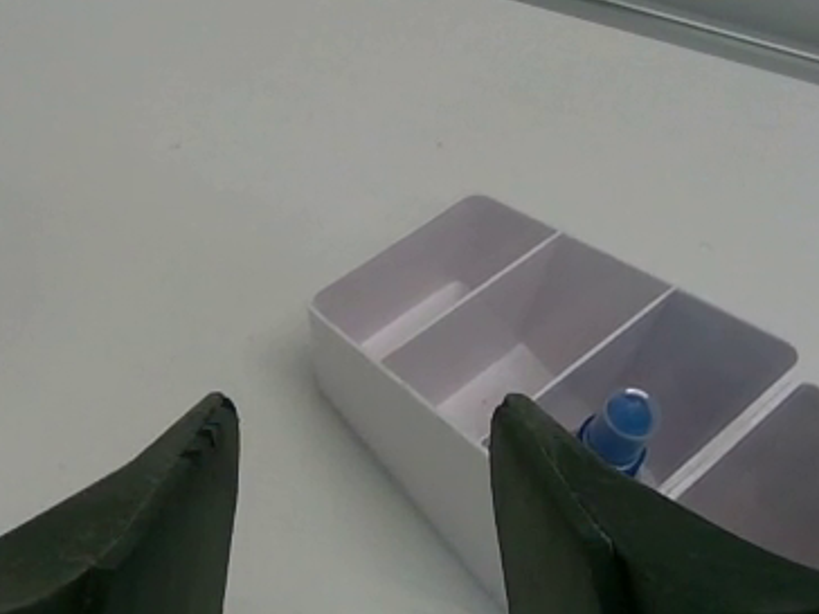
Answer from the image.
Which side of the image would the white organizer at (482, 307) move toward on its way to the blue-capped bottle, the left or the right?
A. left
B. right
B. right
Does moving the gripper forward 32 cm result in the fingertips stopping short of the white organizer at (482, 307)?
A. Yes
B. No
B. No
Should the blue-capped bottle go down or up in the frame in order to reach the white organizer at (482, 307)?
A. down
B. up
B. up
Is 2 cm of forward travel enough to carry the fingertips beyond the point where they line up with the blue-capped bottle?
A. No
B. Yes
A. No
